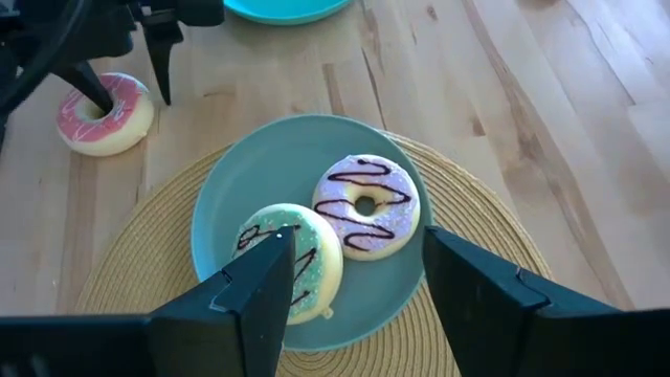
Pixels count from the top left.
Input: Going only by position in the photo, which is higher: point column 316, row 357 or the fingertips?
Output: The fingertips.
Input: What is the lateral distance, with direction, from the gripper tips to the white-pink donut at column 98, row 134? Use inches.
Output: Left: 8.4 inches.
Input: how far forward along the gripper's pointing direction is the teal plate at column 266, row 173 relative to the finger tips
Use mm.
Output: Approximately 183 millimeters.
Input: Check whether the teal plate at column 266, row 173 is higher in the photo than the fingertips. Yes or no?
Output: Yes.
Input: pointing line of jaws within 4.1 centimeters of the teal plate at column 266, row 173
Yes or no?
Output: No.
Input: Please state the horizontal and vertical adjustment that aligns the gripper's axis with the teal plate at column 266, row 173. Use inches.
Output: Left: 2.7 inches / down: 1.4 inches.
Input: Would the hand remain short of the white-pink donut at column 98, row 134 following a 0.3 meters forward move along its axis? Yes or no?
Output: No.
